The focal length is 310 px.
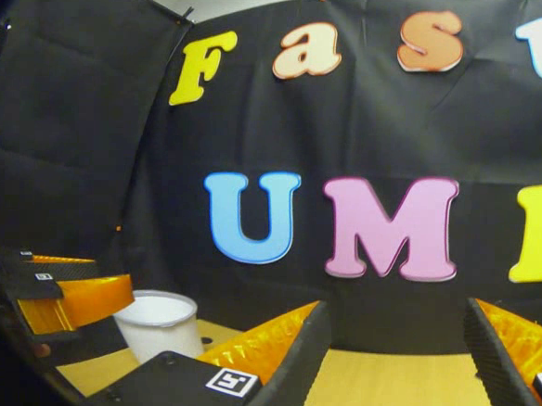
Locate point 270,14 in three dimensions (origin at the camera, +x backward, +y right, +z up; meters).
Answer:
(-0.821, -0.072, 0.695)

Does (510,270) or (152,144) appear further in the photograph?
(152,144)

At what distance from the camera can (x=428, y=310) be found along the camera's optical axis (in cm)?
59.9

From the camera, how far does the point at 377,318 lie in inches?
26.14

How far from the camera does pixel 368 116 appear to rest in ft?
2.112

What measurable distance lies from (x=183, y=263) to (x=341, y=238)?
57.5 centimetres

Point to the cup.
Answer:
(157, 321)

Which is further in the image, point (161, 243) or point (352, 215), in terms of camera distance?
point (161, 243)

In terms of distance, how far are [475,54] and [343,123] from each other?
15.89 inches

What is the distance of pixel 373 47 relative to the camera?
0.648m

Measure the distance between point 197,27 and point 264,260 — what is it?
102.8cm

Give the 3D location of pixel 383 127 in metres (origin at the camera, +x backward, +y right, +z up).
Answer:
(-0.631, 0.255, 0.201)

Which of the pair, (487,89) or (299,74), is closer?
(487,89)

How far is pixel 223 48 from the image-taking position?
2.935 ft

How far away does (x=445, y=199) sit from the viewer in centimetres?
56.7

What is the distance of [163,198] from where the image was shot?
3.336 ft

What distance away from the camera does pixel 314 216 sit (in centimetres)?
73.0

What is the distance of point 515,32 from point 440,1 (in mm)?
243
